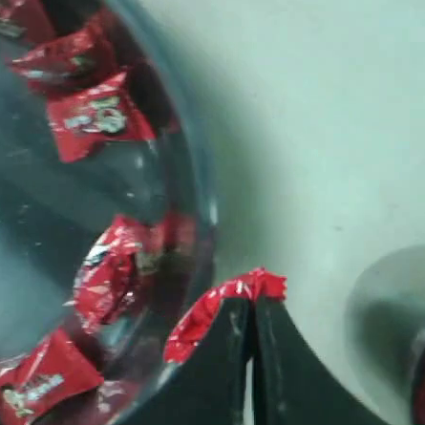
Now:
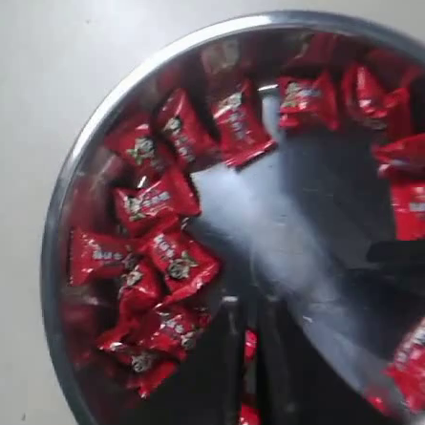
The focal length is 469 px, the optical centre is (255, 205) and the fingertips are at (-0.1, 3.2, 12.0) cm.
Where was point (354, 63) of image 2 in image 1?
out of view
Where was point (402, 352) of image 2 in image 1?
[77, 278]
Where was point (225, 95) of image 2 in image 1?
out of view
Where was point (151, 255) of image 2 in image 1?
out of view
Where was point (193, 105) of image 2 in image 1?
out of view
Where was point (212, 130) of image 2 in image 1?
out of view
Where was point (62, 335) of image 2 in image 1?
out of view
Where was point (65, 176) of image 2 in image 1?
out of view
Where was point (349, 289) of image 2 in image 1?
[17, 229]
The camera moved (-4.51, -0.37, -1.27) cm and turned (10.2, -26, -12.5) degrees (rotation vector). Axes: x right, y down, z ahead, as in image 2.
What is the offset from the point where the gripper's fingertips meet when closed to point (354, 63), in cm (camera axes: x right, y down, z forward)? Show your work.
In image 1: out of view, so can't triangulate
Estimated depth ≈ 21.4 cm
Right of the camera = (x − centre x) × depth ÷ focal length = (354 − 255) × 21.4 ÷ 469 = 4.5 cm
Down from the camera = (y − centre y) × depth ÷ focal length = (63 − 205) × 21.4 ÷ 469 = -6.5 cm
Offset = (right, down, depth) − fingertips = (4.5, -6.5, 21.4) − (-0.1, 3.2, 12.0) = (4.6, -9.7, 9.4) cm
Would the fingertips close on that exact spot? no
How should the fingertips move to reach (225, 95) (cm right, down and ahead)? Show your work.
In image 1: out of view, so can't triangulate
Estimated depth ≈ 24.2 cm
Right of the camera = (x − centre x) × depth ÷ focal length = (225 − 255) × 24.2 ÷ 469 = -1.5 cm
Down from the camera = (y − centre y) × depth ÷ focal length = (95 − 205) × 24.2 ÷ 469 = -5.7 cm
Offset = (right, down, depth) − fingertips = (-1.5, -5.7, 24.2) − (-0.1, 3.2, 12.0) = (-1.4, -8.9, 12.2) cm
Would the fingertips close on that exact spot? no
